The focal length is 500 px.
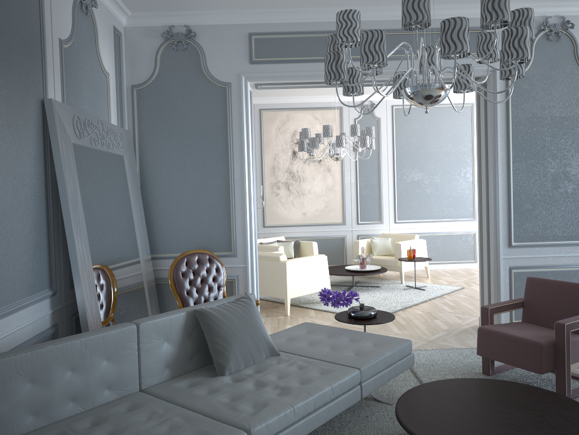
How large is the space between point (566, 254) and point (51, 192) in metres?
3.95

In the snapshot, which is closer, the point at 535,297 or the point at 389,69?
the point at 535,297

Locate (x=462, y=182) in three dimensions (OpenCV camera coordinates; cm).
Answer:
(271, -41, 785)

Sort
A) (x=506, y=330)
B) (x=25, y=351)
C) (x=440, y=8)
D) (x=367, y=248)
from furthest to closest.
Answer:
(x=367, y=248) > (x=440, y=8) > (x=506, y=330) > (x=25, y=351)

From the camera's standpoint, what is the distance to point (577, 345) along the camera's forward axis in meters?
3.02

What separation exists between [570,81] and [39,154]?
4051 millimetres

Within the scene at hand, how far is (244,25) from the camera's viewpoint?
413 centimetres

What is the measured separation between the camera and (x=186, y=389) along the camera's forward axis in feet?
7.48

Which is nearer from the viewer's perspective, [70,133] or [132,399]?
[132,399]

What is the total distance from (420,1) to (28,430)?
2.27 m

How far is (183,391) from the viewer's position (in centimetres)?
227

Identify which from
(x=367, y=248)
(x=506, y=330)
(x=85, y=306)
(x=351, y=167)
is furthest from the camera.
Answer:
(x=351, y=167)

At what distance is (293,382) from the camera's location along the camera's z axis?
7.72ft

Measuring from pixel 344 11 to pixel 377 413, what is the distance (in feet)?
6.94

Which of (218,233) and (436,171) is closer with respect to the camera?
(218,233)

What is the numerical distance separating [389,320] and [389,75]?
2051 millimetres

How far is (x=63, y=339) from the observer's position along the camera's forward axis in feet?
6.79

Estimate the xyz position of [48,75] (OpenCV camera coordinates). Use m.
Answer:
(-1.31, -0.72, 2.73)

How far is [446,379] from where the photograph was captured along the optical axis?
8.73ft

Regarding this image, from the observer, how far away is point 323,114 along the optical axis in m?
7.79

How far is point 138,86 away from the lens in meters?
4.12

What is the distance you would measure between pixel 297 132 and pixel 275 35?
145 inches

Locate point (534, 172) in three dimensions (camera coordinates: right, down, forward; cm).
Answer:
(206, -30, 421)
